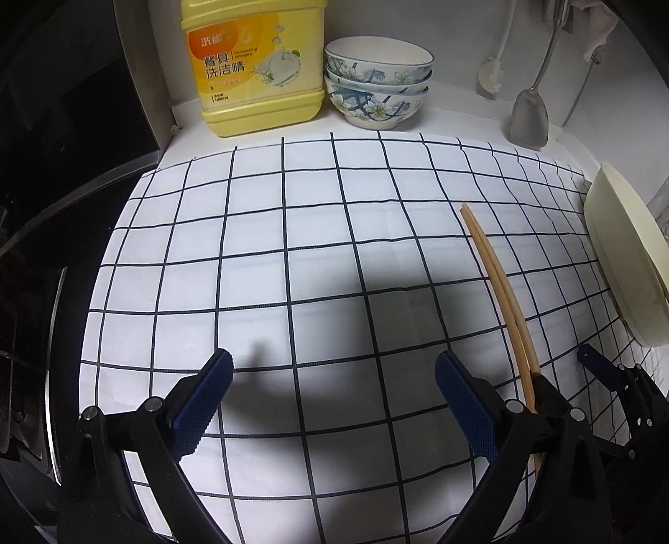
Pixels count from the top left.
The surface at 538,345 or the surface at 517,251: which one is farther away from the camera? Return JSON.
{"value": "surface at 517,251"}
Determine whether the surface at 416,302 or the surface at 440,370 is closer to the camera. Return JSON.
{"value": "surface at 440,370"}
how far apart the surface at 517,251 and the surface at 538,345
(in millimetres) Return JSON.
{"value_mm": 85}
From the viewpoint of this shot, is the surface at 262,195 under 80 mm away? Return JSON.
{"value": false}
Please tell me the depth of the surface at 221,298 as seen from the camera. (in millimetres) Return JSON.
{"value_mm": 154}
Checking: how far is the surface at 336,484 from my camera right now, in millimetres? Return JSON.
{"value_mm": 105}
